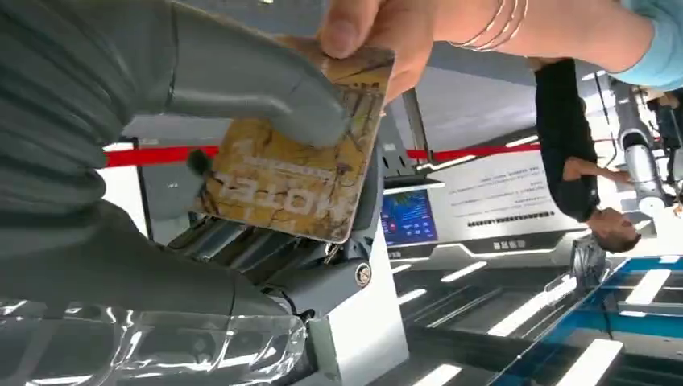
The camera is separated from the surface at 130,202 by 3.0 m.
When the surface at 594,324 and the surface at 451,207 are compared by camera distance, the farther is the surface at 451,207.
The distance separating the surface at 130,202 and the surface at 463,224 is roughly 6.5 m.
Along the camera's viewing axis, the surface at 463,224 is 7.6 m out.
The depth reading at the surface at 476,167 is 7.1 m.
